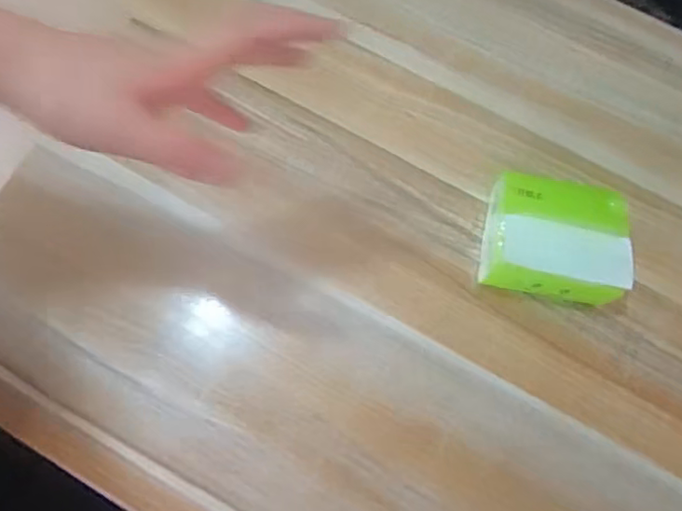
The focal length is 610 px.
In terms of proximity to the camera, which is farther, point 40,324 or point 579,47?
point 579,47

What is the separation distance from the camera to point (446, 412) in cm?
47.8

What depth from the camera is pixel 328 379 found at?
48.8 cm

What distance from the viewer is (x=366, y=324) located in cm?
49.7

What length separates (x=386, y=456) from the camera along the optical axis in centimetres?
46.9

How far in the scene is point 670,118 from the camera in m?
0.551

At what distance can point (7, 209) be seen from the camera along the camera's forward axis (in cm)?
51.6

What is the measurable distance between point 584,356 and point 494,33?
0.303 m

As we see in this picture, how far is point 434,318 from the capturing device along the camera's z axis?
0.497 meters

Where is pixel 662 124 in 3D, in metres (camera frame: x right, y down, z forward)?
(0.291, -0.118, 0.550)

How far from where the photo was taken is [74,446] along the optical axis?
0.475 m

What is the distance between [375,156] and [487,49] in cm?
15.2

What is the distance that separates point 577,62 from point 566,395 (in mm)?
300

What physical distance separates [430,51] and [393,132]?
0.302ft

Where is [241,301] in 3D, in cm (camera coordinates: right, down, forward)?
(-8.3, 3.9, 50.9)

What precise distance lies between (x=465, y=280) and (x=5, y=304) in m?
0.381

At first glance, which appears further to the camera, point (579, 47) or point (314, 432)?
point (579, 47)

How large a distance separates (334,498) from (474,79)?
382 mm

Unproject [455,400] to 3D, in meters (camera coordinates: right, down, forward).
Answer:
(0.090, 0.114, 0.480)

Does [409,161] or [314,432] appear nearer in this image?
[314,432]

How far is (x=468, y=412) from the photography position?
479 mm
